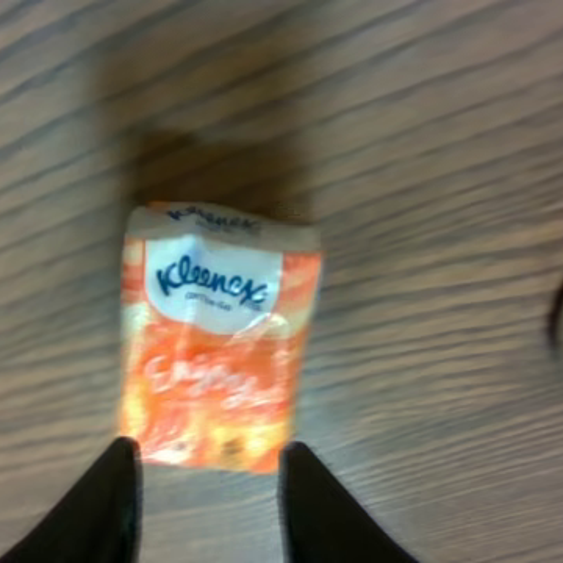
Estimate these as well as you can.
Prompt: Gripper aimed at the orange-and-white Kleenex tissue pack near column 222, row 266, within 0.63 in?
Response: no

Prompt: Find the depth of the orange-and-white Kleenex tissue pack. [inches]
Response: 4 in

